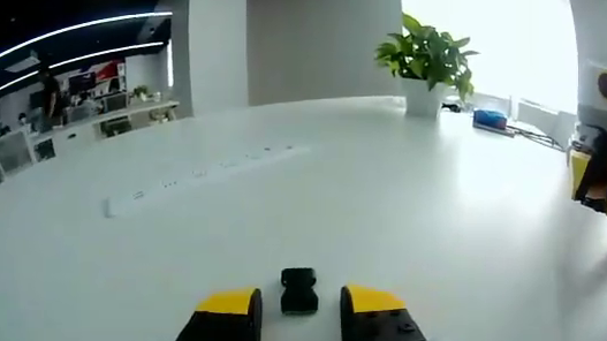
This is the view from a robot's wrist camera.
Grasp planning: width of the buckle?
I'd put it at 0.017 meters.
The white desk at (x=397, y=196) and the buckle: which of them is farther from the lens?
The white desk.
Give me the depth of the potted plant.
Somewhere near 0.659 meters.
